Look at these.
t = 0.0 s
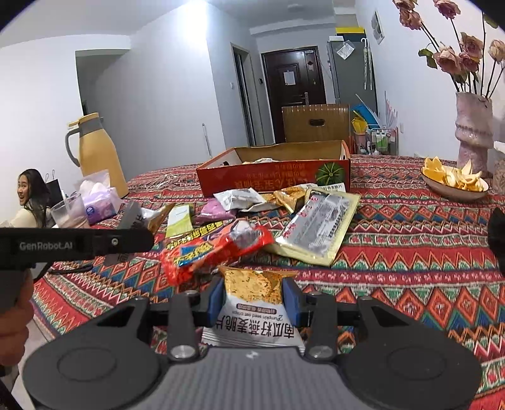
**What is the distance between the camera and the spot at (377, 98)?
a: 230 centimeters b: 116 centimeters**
a

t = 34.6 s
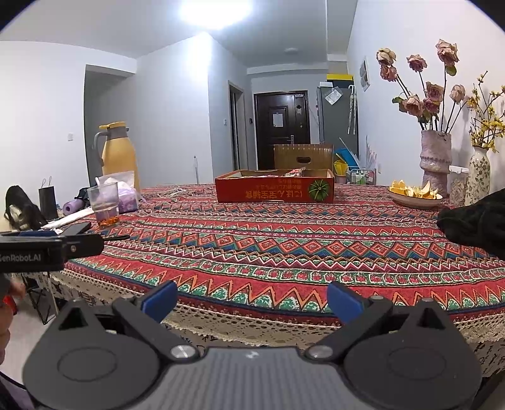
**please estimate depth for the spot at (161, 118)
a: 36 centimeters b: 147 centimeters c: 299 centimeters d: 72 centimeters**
c

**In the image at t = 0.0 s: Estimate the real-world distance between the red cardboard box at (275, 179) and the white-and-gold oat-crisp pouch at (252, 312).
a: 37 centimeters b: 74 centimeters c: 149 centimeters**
a

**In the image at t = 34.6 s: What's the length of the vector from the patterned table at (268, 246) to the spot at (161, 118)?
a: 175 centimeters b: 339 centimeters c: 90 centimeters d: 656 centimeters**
b

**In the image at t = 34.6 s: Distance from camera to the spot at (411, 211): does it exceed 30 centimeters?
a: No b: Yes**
b

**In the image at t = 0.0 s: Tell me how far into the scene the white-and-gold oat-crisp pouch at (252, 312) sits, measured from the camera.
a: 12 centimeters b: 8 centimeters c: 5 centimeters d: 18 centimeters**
a

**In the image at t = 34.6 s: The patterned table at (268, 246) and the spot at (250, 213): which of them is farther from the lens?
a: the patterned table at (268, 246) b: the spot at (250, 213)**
b

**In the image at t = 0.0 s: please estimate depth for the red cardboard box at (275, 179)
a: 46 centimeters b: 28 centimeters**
a

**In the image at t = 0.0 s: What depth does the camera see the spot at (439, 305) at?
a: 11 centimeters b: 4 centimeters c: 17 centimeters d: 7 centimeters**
c

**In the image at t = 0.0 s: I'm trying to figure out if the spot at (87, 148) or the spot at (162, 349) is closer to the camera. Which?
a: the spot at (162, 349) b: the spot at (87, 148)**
a

